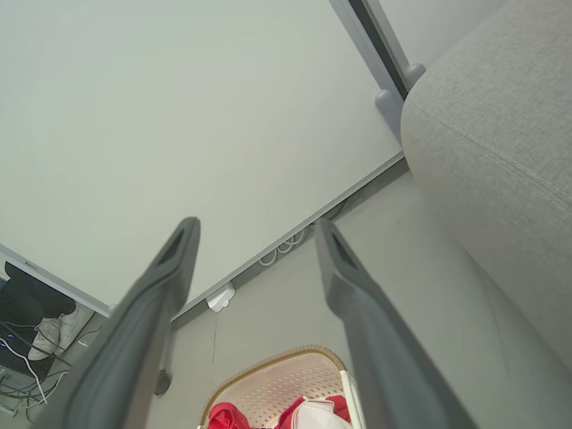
1. How far does the camera sit from the surface at (438, 348) in centimeters? Answer in JSON.
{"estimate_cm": 49.5}
2. How far does the camera sit from the surface at (189, 231) in centimeters? Answer in JSON.
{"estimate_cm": 9.5}
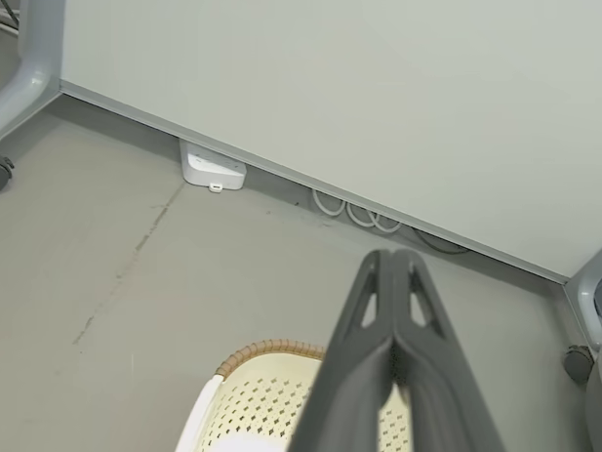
3. How far does the camera sit from the surface at (544, 222) in centimeters? Answer in JSON.
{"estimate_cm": 76.2}
4. How far does the camera sit from the surface at (502, 45) in centimeters? Answer in JSON.
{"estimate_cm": 59.1}
